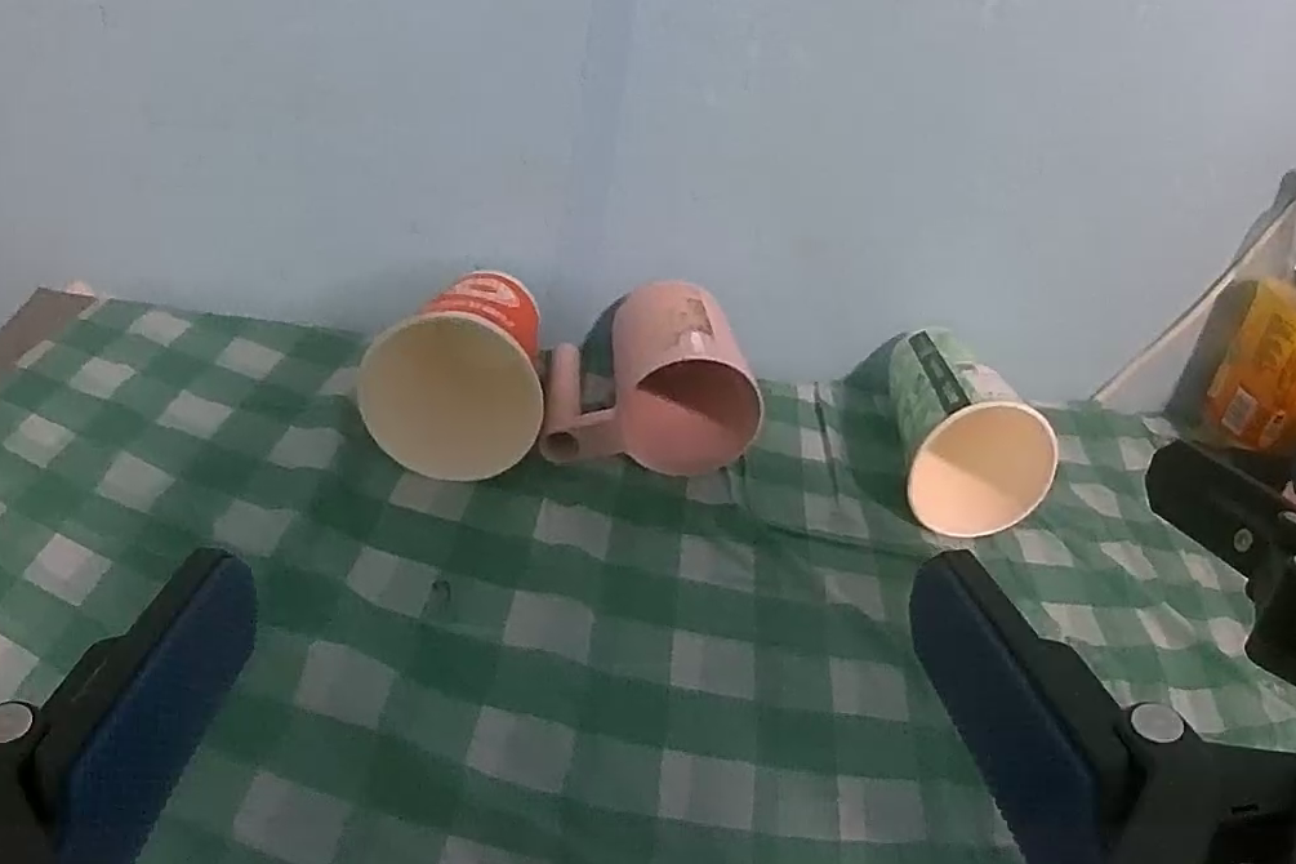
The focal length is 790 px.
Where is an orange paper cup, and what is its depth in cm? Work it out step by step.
Pixel: (451, 387)
Endpoints: (358, 383), (538, 372)
Size in the image = √((538 - 358)² + (383 - 372)²) = 180 px
Real size ≈ 8.7 cm
Depth = focal length × real size / size in the image = 790 × 8.7 / 180 = 38.2 cm
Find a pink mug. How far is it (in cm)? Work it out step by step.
Pixel: (687, 405)
Endpoints: (646, 469), (669, 281)
Size in the image = √((669 - 646)² + (469 - 281)²) = 189 px
Real size ≈ 10.6 cm
Depth = focal length × real size / size in the image = 790 × 10.6 / 189 = 44.3 cm
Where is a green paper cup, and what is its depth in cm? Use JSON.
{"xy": [981, 451], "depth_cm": 42.0}
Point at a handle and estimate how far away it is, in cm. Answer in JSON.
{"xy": [573, 433], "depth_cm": 39.8}
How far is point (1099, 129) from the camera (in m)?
0.426
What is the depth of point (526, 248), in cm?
46.6
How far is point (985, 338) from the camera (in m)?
0.503
